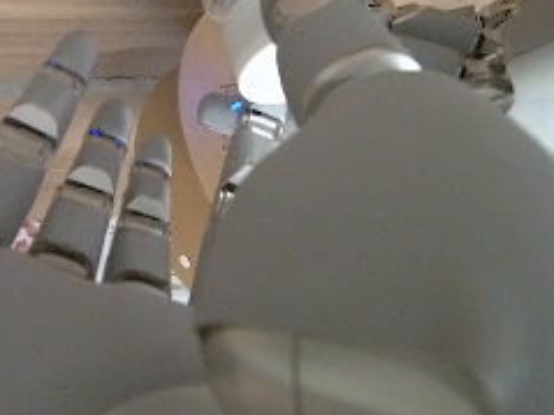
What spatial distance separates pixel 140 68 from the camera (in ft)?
1.222

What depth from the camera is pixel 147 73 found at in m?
0.380

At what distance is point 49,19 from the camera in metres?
0.307

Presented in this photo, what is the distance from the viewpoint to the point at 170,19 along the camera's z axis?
1.104ft

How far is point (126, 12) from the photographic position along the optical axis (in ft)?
1.049

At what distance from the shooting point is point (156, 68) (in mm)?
377
